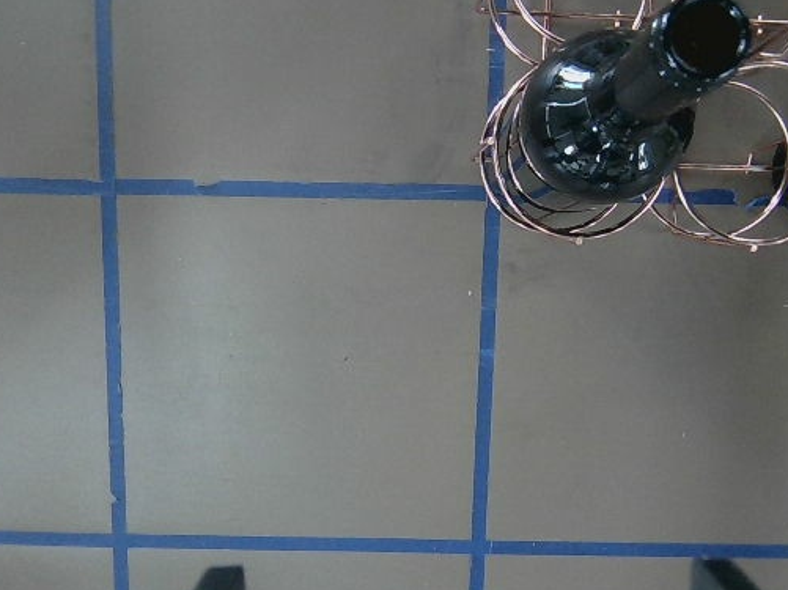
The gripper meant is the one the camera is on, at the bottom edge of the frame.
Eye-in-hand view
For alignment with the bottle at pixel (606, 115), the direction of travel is right.
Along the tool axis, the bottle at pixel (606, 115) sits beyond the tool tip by 4.9 inches.
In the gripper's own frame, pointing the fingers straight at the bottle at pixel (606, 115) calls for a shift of 2.4 inches right and 4.7 inches up.
